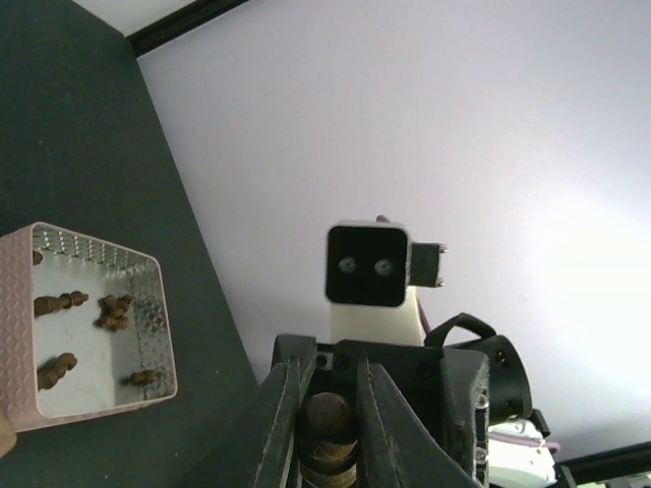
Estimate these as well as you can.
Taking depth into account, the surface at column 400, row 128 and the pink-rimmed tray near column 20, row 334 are 61.4 centimetres apart.
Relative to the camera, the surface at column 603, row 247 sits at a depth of 66.4 centimetres.
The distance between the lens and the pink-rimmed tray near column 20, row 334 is 31.3 centimetres.
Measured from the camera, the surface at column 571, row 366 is 68.7 centimetres away.
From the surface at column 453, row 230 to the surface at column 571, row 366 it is 31.2 centimetres.
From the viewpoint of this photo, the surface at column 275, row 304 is 77.6 centimetres away.
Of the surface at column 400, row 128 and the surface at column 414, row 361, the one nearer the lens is the surface at column 414, row 361.
